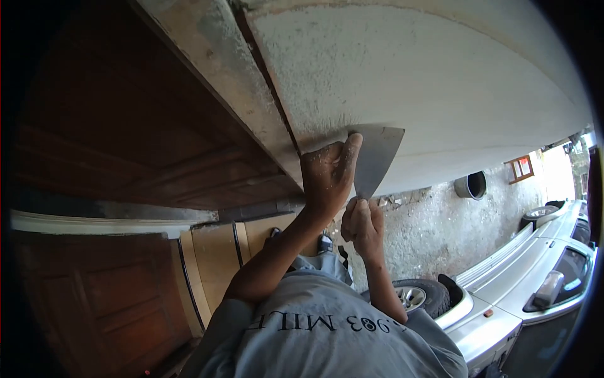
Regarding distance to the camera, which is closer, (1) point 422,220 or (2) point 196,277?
(2) point 196,277

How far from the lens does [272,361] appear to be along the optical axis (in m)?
0.142

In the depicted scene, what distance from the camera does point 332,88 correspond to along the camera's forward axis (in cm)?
13.0

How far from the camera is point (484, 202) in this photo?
1.618 metres

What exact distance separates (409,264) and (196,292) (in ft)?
5.841

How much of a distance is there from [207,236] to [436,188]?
6.758 feet

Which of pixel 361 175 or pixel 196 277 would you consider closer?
pixel 361 175

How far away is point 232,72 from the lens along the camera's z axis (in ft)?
0.322

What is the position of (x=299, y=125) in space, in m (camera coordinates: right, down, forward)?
(-0.008, -0.072, 0.185)

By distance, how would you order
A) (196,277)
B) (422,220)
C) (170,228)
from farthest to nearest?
(422,220)
(196,277)
(170,228)

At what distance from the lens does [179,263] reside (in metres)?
1.071

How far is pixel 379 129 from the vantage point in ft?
0.672

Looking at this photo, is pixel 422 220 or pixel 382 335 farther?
pixel 422 220

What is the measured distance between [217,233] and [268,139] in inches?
48.10

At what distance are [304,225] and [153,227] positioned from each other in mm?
1056

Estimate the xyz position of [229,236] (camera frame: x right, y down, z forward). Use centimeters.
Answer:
(-52.6, 26.4, 121.4)

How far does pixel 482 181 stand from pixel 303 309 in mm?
2272

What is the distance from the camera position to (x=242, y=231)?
132.9 centimetres

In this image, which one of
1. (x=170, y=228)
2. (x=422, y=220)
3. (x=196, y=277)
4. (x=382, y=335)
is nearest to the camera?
(x=382, y=335)

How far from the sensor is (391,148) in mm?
220

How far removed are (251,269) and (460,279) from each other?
160.9 cm

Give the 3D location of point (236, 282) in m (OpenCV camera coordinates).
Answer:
(-0.124, 0.148, 0.299)

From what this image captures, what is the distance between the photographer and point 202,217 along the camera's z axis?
4.203 ft
